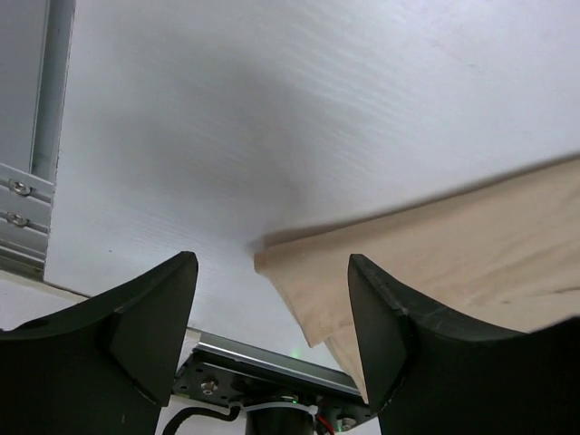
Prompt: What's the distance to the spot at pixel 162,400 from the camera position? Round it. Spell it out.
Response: eleven centimetres

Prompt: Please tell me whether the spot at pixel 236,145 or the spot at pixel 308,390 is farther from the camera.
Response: the spot at pixel 308,390

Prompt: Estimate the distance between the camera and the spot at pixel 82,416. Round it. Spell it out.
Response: seven centimetres

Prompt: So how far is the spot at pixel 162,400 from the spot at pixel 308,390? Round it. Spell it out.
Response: twenty-five centimetres

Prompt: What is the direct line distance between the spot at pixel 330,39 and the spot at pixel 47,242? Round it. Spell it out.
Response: twenty centimetres

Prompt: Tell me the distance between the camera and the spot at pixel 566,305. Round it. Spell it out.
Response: twenty-four centimetres

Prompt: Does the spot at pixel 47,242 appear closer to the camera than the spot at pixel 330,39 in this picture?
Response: no

